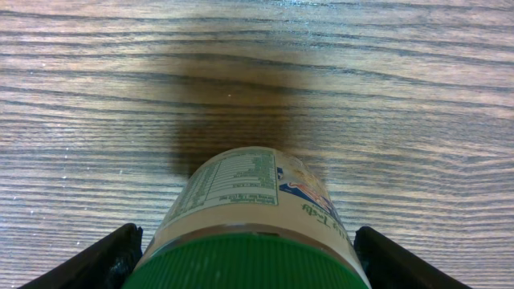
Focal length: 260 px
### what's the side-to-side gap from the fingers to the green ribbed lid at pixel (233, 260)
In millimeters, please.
left 4 mm

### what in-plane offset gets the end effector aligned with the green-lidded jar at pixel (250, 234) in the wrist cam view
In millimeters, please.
left 0 mm, up 27 mm

